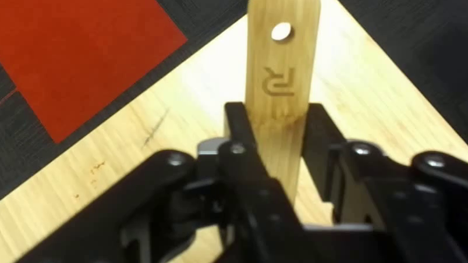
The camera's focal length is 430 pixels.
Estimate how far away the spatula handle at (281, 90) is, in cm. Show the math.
Physical size ≈ 2.4 cm
Endpoints: (245, 86), (309, 94)
Apparent size = sqrt((309 - 245)^2 + (94 - 86)^2) = 64 px
Distance from the camera = focal length * physical size / apparent size = 430 * 2.4 / 64 = 16.1 cm
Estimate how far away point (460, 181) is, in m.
0.11
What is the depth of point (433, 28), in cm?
119.1
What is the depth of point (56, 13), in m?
1.37
